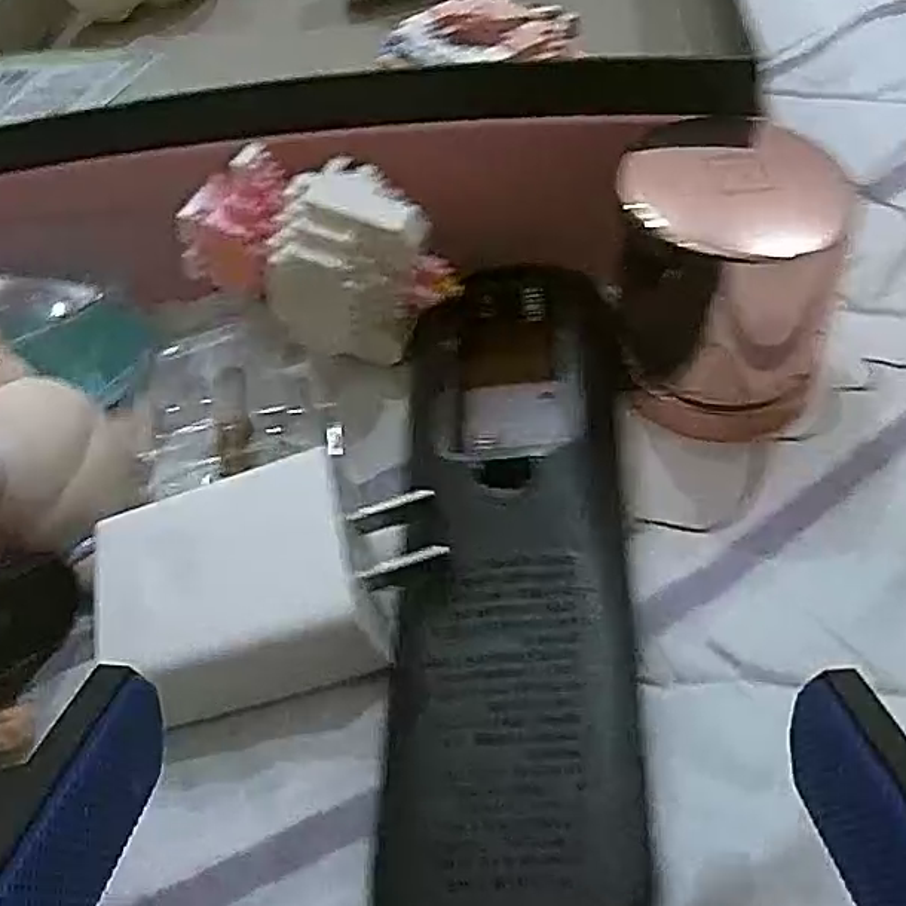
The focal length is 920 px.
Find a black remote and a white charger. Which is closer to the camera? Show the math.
Black remote: at (508, 845), depth ≈ 12.9 cm
White charger: at (236, 590), depth ≈ 14.9 cm
Depths: 12.9 < 14.9
Answer: black remote
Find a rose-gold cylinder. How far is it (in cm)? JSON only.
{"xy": [731, 208], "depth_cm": 15.6}
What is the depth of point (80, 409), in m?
0.17
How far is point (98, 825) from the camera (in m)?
0.09
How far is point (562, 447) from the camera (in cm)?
17.0
